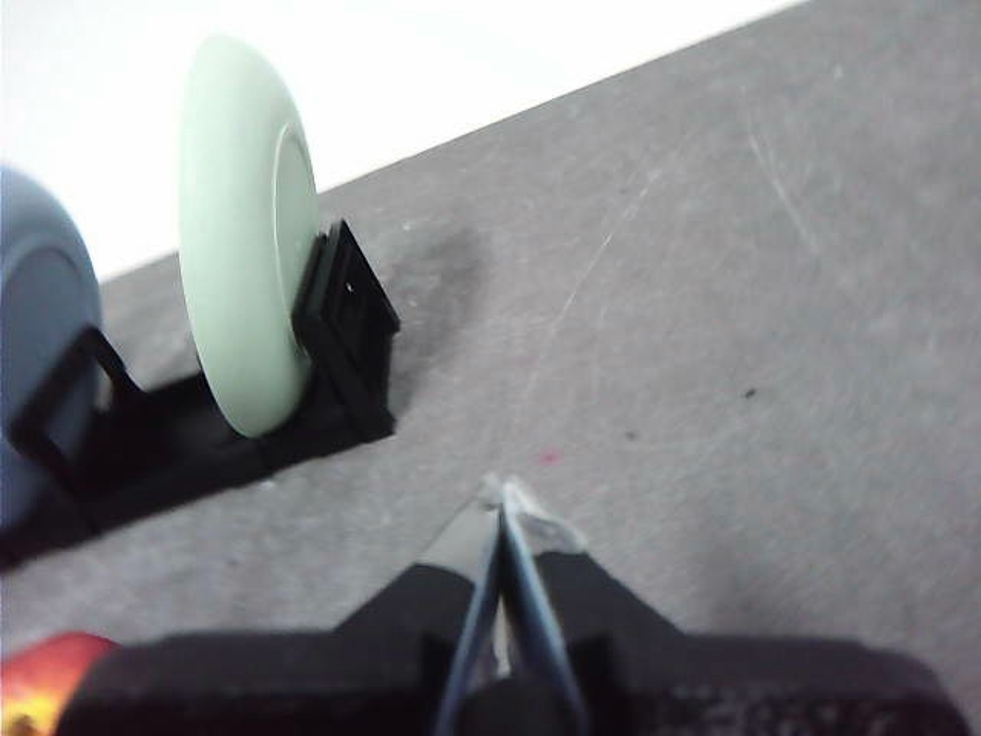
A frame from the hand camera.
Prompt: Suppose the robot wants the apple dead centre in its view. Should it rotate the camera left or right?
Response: left

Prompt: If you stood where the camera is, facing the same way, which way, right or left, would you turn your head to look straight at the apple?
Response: left

